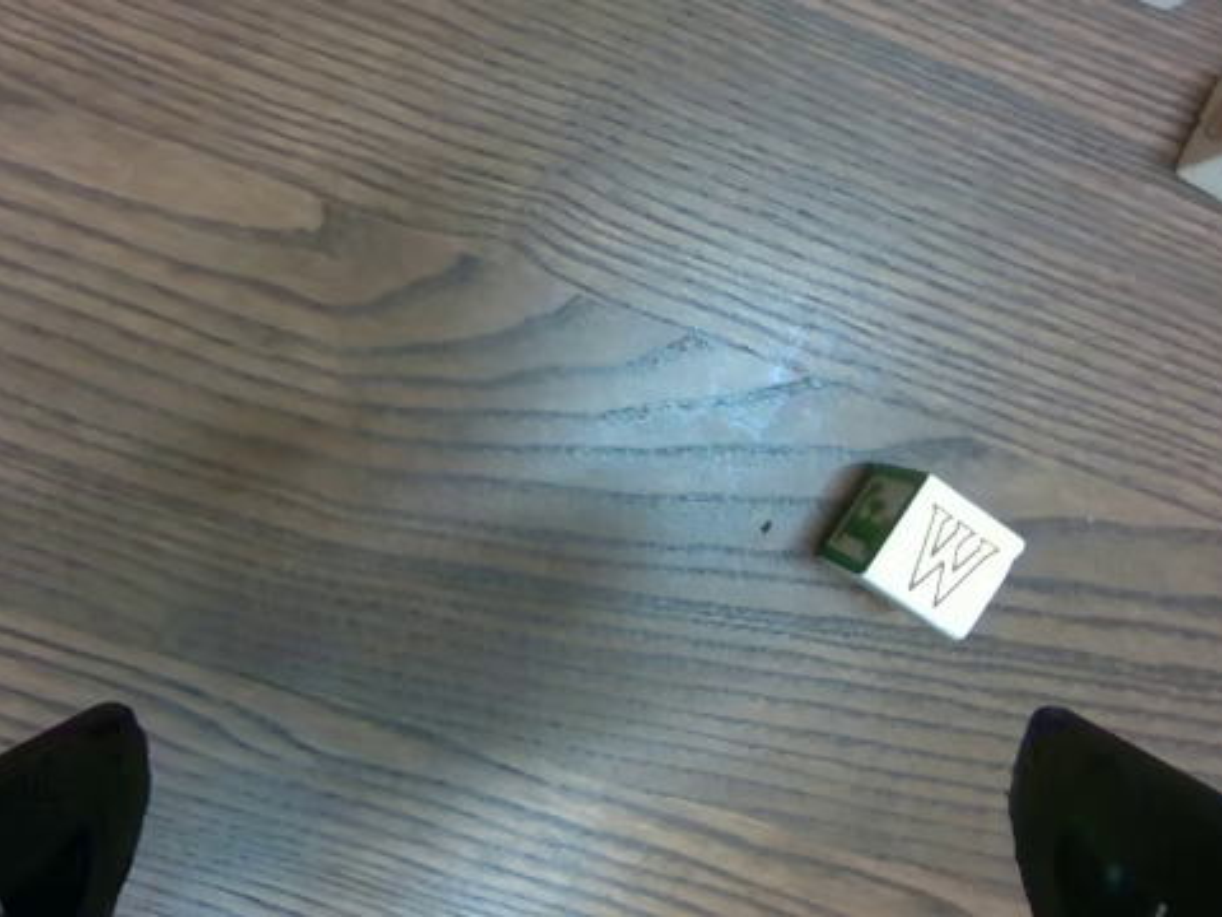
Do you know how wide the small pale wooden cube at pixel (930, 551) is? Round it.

4 cm.

